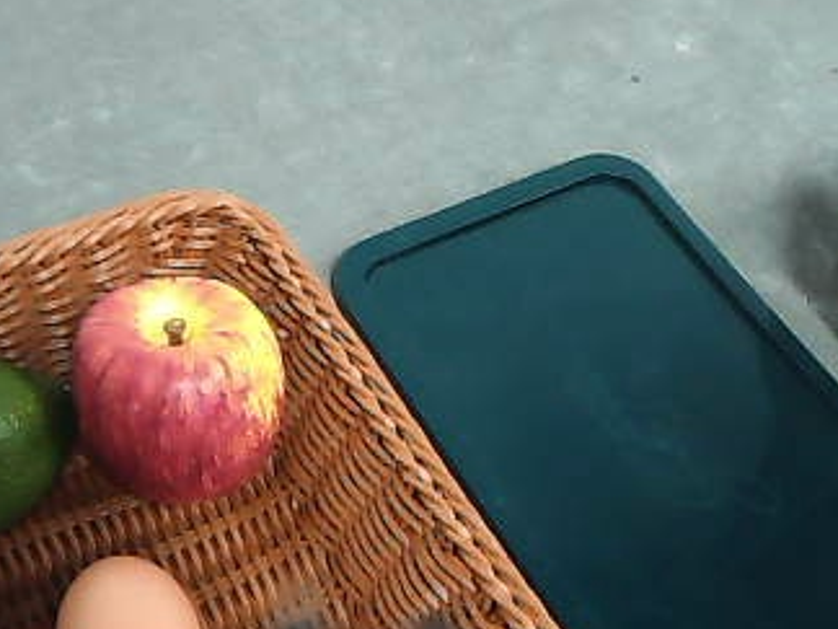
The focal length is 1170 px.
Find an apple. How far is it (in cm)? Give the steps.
Position in the image: (177, 366)
Edges: (178, 278), (178, 500)
Size in the image = 500 - 278 = 222 px
Real size ≈ 7.4 cm
Depth = focal length * real size / size in the image = 1170 * 7.4 / 222 = 39.0 cm
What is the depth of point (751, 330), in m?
0.50
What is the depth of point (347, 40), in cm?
58.7
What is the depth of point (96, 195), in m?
0.51
